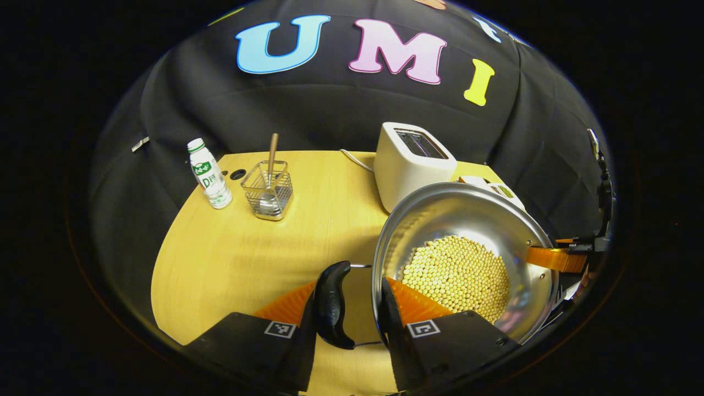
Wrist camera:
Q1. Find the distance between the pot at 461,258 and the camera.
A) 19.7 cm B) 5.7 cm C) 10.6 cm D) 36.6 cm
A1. A)

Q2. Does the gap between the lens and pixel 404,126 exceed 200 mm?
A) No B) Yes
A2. B)

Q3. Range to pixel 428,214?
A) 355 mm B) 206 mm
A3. B)

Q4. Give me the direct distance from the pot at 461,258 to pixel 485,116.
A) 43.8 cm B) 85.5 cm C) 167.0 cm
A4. B)

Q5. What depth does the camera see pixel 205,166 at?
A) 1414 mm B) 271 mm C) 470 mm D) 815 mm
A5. B)

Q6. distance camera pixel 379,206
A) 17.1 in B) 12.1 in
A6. A)

